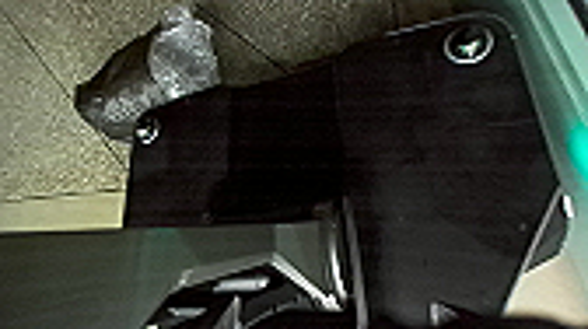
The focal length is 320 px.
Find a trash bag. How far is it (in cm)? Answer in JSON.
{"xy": [162, 68], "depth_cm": 70.7}
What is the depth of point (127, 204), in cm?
59.1
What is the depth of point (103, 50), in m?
1.099
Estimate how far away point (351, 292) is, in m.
0.373
